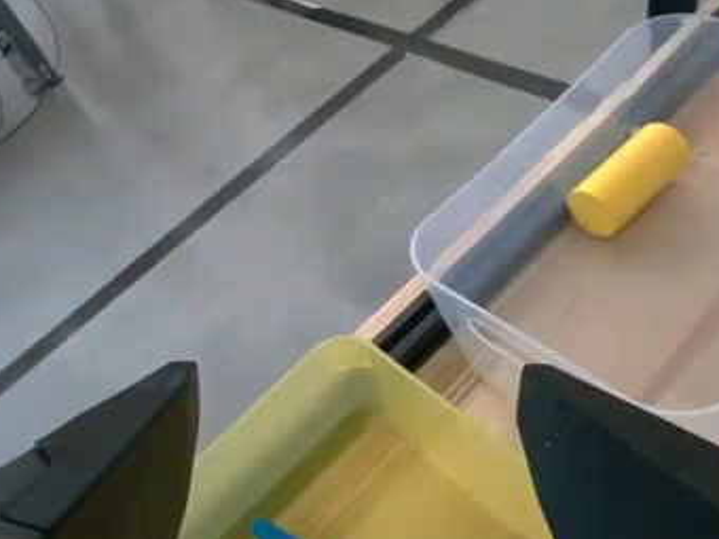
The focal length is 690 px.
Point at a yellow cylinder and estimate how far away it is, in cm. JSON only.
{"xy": [624, 178], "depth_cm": 34.8}
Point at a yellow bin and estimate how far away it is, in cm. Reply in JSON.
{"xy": [421, 495], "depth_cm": 30.8}
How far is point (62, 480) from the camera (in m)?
0.07
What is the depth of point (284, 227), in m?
1.79
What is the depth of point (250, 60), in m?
2.43
